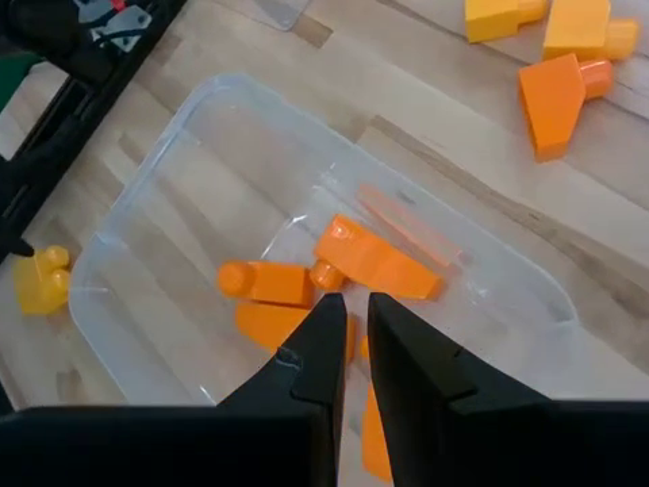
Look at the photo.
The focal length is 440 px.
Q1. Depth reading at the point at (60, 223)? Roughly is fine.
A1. 525 mm

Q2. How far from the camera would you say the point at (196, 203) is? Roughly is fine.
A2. 447 mm

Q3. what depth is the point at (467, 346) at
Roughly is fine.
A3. 323 mm

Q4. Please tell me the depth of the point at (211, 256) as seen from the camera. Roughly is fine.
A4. 427 mm

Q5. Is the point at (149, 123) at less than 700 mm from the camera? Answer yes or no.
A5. yes

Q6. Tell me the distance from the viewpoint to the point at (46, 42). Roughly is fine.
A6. 434 mm

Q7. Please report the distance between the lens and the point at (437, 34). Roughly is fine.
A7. 379 mm

